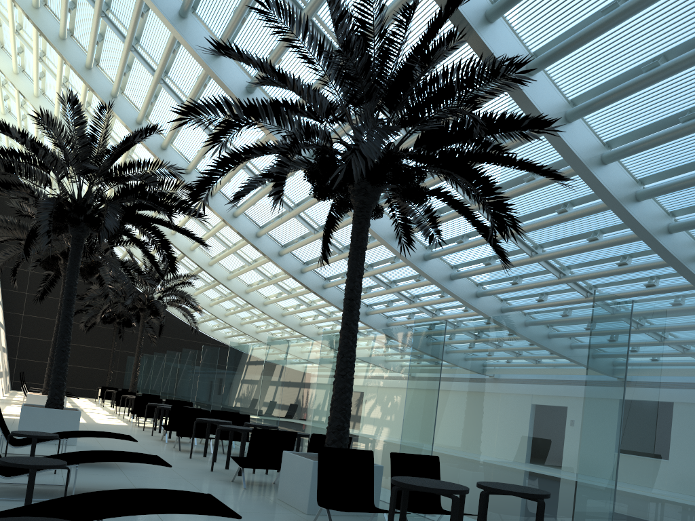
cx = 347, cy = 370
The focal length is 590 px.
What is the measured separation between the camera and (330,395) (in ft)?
34.0

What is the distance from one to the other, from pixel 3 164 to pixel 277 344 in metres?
5.96

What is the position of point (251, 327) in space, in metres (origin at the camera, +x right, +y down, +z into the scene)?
(-5.20, -2.34, 32.03)

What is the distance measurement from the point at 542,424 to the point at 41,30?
1788 centimetres

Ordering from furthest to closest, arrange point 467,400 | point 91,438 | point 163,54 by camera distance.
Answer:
point 163,54, point 91,438, point 467,400

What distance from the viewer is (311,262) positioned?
2007 cm

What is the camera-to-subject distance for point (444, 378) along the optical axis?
7.90 m

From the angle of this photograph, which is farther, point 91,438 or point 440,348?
point 91,438

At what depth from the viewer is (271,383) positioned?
12867 mm

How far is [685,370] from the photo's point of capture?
16.3 ft

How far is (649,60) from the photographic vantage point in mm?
8000

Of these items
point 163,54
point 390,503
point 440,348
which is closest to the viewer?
point 390,503

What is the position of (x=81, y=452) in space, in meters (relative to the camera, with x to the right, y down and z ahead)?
(-3.15, 0.97, 7.02)

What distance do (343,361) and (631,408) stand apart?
3.67 metres

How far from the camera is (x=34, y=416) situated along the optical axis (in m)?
10.8

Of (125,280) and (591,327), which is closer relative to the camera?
(591,327)

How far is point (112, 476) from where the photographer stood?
8150 mm

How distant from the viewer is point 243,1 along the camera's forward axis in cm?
1084

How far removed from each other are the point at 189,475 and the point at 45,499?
312 cm

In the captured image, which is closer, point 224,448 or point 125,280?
point 224,448

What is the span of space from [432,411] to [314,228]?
34.7ft

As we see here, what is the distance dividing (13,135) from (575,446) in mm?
10167

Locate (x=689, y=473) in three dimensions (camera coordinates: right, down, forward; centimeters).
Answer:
(279, 84, 483)
